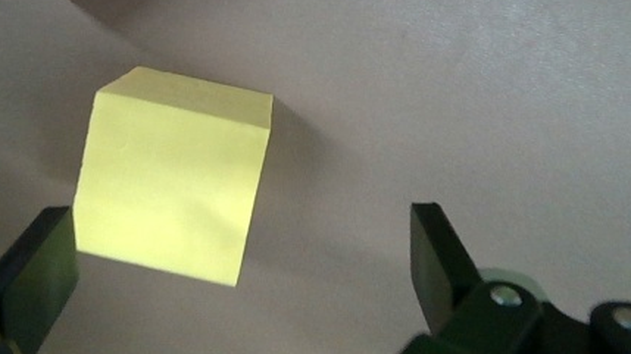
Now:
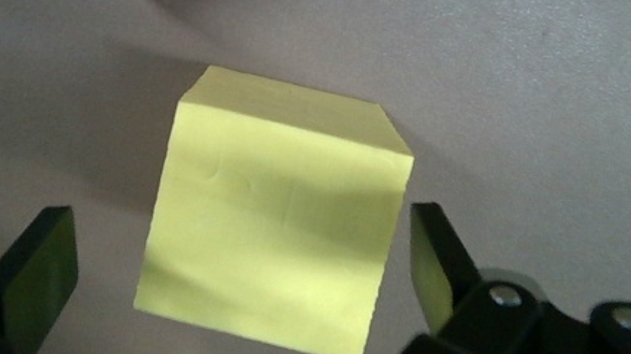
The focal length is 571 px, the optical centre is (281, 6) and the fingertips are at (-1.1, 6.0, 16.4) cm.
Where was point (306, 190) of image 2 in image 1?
[192, 156]
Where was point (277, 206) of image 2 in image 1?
[170, 168]
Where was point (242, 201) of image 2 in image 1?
[145, 165]
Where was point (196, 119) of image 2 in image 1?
[109, 105]
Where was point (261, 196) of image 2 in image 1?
[158, 161]
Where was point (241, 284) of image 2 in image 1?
[146, 227]
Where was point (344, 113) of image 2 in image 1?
[235, 101]
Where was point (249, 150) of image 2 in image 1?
[149, 127]
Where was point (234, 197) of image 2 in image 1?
[139, 162]
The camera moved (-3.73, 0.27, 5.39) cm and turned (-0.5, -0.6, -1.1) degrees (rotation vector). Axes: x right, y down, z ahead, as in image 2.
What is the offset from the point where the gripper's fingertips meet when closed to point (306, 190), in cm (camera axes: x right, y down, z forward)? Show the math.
Match in image 1: (192, 156)
Lens distortion: small
Corrected for the turn = (192, 156) rotated by (0.5, 0.6, 1.1) degrees = (196, 149)
Shift in x = 196 − 306 = -110 px
Pixels from centre = 196 − 281 = -85 px
Depth = (focal length × move right − pixels from centre × move ahead) ÷ shift = (571 × (-3.73) − (-85) × 5.39) ÷ (-110) = (-2129.83 − (-458.15)) ÷ (-110) = -1671.68 ÷ (-110) = 15.2 cm
Right of the camera = (x − centre x) × depth ÷ focal length = (306 − 281) × 15.2 ÷ 571 = 0.7 cm
Down from the camera = (y − centre y) × depth ÷ focal length = (190 − 6) × 15.2 ÷ 571 = 4.9 cm
From the fingertips = (right, down, depth) − fingertips = (0.7, 4.9, 15.2) − (-1.1, 6.0, 16.4) = (1.8, -1.1, -1.2) cm
Would closing now pinch that exact spot? maybe
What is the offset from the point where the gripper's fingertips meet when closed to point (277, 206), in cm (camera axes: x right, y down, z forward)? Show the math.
Match in image 1: (170, 168)
Lens distortion: small
Corrected for the turn = (170, 168) rotated by (0.5, 0.6, 1.1) degrees = (173, 160)
Shift in x = 173 − 277 = -104 px
Pixels from centre = 173 − 281 = -108 px
Depth = (focal length × move right − pixels from centre × move ahead) ÷ shift = (571 × (-3.73) − (-108) × 5.39) ÷ (-104) = (-2129.83 − (-582.12)) ÷ (-104) = -1547.71 ÷ (-104) = 14.9 cm
Right of the camera = (x − centre x) × depth ÷ focal length = (277 − 281) × 14.9 ÷ 571 = -0.1 cm
Down from the camera = (y − centre y) × depth ÷ focal length = (206 − 6) × 14.9 ÷ 571 = 5.2 cm
From the fingertips = (right, down, depth) − fingertips = (-0.1, 5.2, 14.9) − (-1.1, 6.0, 16.4) = (1.0, -0.8, -1.5) cm
Would closing now pinch that exact spot? yes
